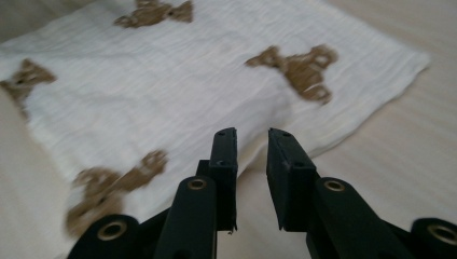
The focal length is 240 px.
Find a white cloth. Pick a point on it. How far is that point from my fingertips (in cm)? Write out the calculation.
Where the fingertips would meet: pixel (246, 143), depth ≈ 11.2 cm
White cloth: pixel (156, 85), depth ≈ 19.9 cm
Forward = object depth − fingertip depth = 19.9 − 11.2 = 8.7 cm
Right of the fingertips ≈ -6.9 cm
Down from the fingertips ≈ -4.4 cm
Straight-line distance = √(forward² + right² + down²) = √(8.7² + (-6.9)² + (-4.4)²) = 11.9 cm
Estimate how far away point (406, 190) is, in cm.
14.6
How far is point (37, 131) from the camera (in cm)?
18.4
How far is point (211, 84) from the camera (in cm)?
19.6
